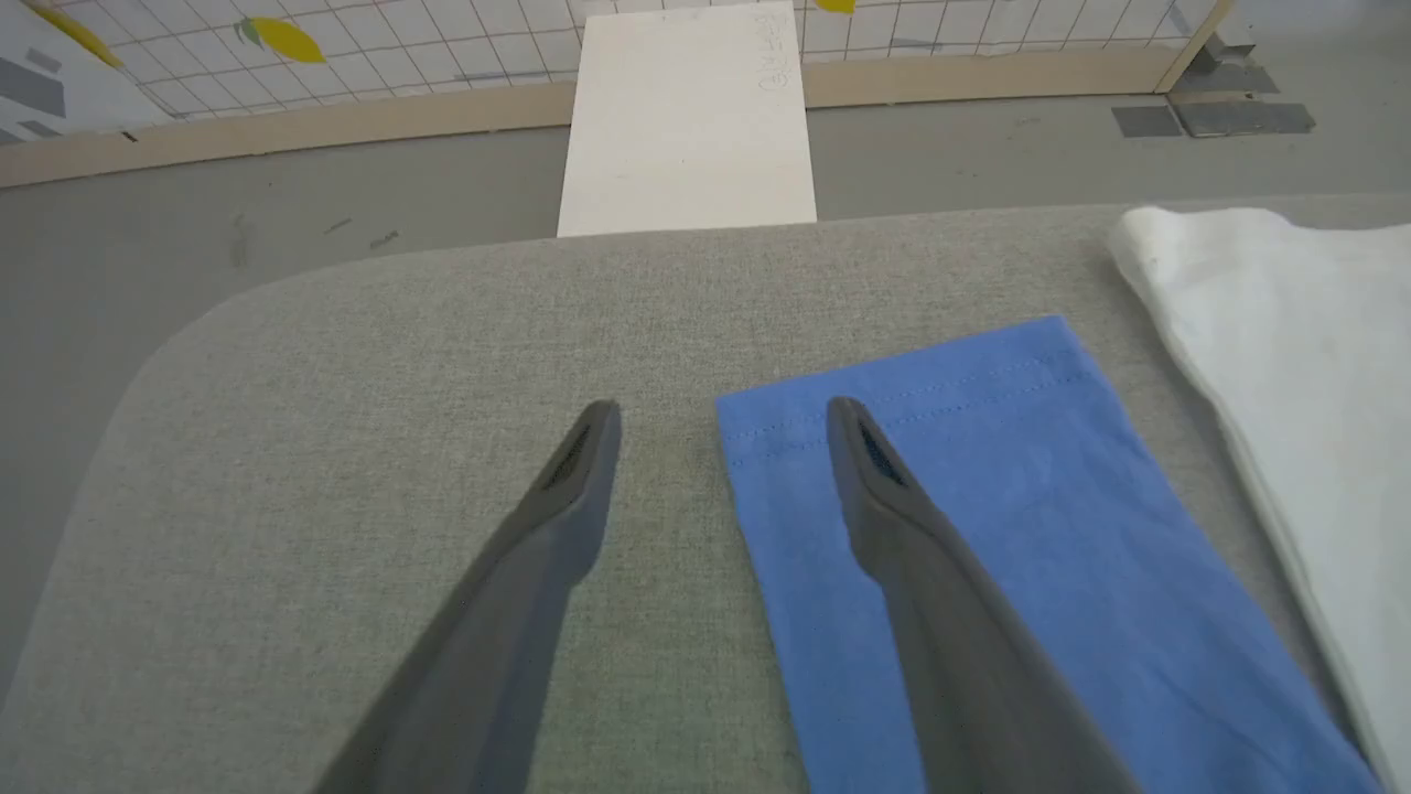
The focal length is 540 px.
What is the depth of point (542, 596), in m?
0.073
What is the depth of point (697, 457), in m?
0.160
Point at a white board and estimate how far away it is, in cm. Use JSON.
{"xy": [688, 139], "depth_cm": 50.4}
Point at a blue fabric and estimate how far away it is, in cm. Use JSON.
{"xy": [997, 409], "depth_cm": 15.5}
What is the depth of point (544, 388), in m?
0.178
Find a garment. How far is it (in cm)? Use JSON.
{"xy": [1275, 299], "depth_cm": 15.7}
